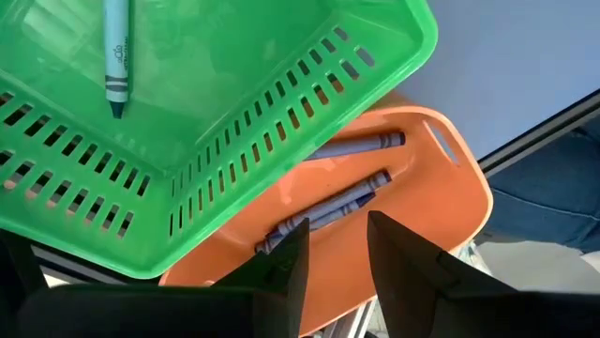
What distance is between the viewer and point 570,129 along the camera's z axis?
0.666 ft

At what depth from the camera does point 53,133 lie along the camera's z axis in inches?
5.13

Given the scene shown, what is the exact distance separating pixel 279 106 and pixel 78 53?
0.09 metres

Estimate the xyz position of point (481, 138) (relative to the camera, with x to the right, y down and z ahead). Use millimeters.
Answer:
(117, -22, 198)

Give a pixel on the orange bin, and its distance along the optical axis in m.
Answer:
[412,216], 0.178 m

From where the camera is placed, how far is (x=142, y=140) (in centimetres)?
15.0

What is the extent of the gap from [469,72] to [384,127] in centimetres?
5.4

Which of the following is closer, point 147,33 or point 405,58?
point 405,58

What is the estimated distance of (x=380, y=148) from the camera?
0.17m

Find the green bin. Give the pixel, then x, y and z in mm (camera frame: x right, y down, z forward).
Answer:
(234, 141), at (-31, -14, 138)

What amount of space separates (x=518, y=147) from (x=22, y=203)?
0.887 ft

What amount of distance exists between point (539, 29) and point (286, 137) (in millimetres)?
151

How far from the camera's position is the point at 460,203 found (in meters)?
0.15

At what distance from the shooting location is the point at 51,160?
123 millimetres

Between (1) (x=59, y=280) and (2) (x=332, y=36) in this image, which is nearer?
(2) (x=332, y=36)

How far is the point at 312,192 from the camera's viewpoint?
0.19m

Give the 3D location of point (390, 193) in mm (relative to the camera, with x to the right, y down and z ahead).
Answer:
(56, 14, 193)

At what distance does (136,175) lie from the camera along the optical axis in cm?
15.2

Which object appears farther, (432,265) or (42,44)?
(42,44)
